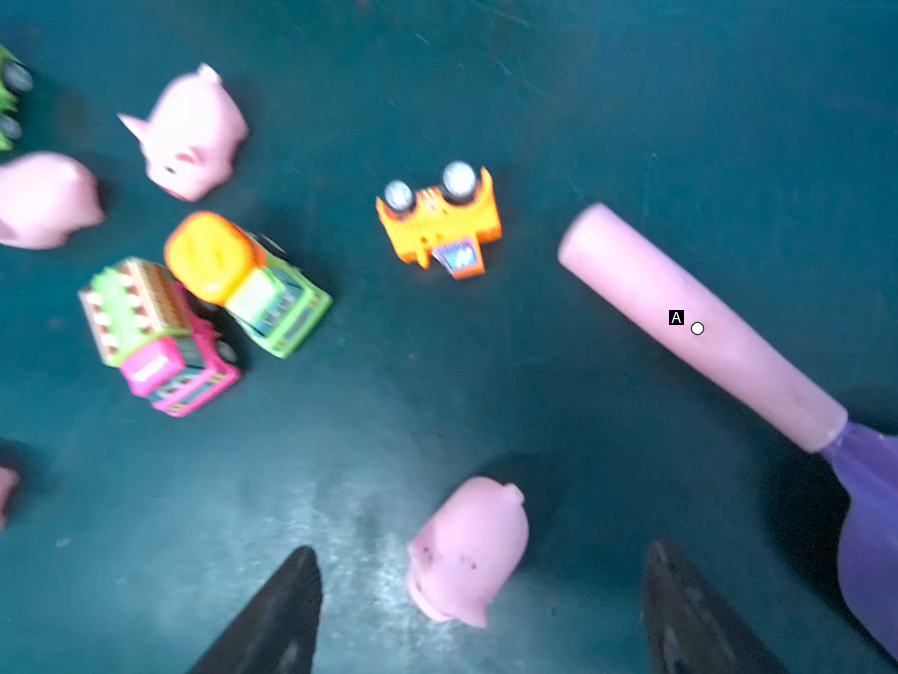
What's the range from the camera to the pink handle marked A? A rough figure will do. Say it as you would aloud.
one hundred fifty-six millimetres
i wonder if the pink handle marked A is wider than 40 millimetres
no
